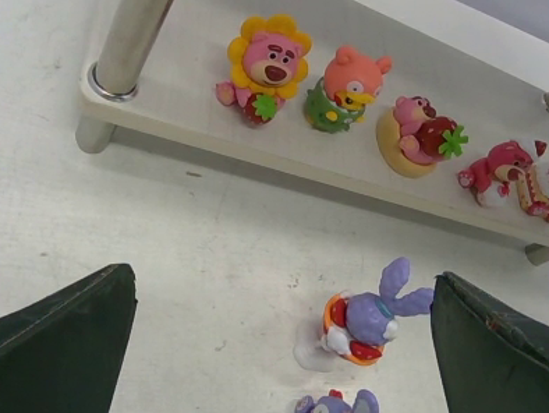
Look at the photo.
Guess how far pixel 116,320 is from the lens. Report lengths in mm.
137 mm
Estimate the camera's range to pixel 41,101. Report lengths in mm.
382 mm
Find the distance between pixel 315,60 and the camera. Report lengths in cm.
43.8 cm
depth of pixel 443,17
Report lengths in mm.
698 mm
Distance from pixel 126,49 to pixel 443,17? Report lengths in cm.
51.9 cm
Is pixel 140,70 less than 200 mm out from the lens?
nope
